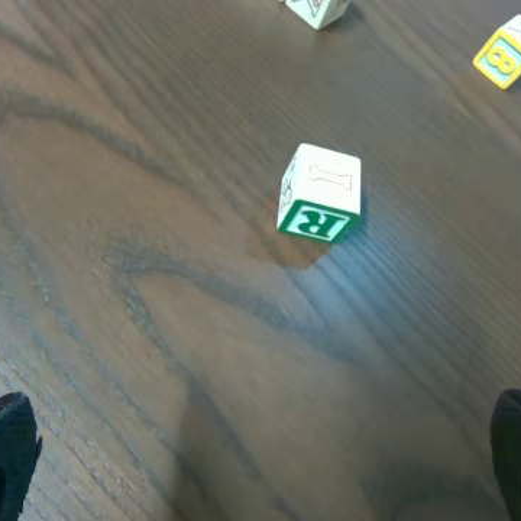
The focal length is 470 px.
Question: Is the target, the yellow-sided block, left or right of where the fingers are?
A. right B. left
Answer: A

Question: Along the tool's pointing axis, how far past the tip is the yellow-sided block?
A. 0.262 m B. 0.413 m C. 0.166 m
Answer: A

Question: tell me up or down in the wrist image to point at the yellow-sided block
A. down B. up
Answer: B

